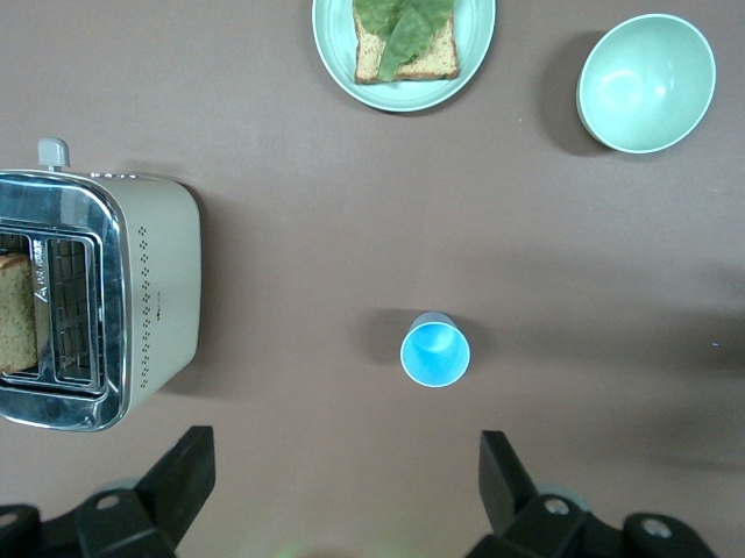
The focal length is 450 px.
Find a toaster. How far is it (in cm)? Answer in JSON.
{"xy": [110, 241], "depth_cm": 40.0}
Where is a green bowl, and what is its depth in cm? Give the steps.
Location: (647, 78)
Endpoints: (589, 54), (705, 112)
Span in pixels = sqrt((705 - 589)**2 + (112 - 54)**2) = 130 px
Physical span ~ 13.2 cm
Distance = focal length * physical span / span in pixels = 450 * 13.2 / 130 = 45.7 cm
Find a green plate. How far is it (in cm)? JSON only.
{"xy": [334, 35], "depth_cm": 50.6}
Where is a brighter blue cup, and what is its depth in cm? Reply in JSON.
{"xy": [435, 351], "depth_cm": 56.9}
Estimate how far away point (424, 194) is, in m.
0.548
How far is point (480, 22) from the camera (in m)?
0.492
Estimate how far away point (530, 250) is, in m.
0.556
